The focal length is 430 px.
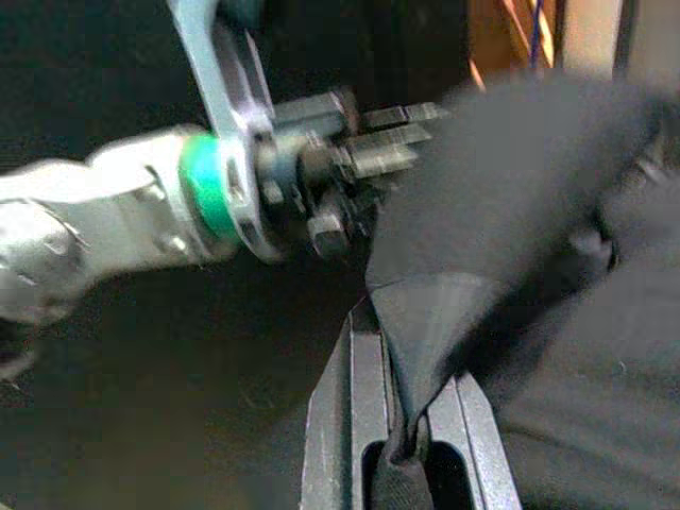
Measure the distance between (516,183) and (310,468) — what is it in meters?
0.07

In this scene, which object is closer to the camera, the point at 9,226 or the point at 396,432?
the point at 396,432

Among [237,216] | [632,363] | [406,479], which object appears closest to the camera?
[406,479]

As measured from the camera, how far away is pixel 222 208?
17.5 cm

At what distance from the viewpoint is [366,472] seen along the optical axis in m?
0.07

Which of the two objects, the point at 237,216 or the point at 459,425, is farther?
the point at 237,216

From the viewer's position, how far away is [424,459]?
7.0 cm

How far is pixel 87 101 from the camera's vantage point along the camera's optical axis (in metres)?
0.36

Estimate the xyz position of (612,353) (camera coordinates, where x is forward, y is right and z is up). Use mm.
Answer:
(93, 59, -23)

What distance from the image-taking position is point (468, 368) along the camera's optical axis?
81 millimetres

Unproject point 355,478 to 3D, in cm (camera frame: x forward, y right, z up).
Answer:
(6.3, 0.2, -3.4)

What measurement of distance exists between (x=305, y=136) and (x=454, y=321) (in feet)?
0.37

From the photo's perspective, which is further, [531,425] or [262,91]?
[262,91]

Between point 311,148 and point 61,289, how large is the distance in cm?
13.7

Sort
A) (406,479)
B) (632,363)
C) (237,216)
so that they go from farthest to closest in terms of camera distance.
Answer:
(237,216)
(632,363)
(406,479)

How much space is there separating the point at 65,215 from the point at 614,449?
0.672 ft

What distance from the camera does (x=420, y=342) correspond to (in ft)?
0.25

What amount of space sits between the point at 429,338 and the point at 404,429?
16 mm

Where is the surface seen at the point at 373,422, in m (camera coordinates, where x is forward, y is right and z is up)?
(0.070, 0.005, -0.028)

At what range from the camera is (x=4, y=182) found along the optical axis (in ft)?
0.63

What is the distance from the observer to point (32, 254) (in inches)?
7.20

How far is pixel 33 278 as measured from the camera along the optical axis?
0.19m
